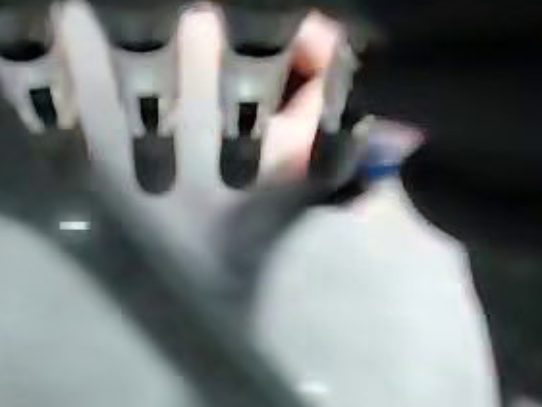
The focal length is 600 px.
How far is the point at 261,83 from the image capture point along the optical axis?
5.24 inches

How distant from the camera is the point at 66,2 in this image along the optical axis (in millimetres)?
80

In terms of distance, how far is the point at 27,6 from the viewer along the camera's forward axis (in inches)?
3.22

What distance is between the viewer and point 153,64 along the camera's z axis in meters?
0.157

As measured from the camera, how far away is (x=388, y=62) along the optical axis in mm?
59

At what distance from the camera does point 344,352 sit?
0.965 m

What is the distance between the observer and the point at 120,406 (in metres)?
0.734

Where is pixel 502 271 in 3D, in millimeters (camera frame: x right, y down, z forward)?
(20, 6, 55)

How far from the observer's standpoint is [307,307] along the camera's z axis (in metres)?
0.934

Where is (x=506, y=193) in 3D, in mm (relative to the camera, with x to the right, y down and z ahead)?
(19, 0, 52)

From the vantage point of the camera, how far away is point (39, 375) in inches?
26.96

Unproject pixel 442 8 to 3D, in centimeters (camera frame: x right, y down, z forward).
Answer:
(1.3, -1.5, 5.3)
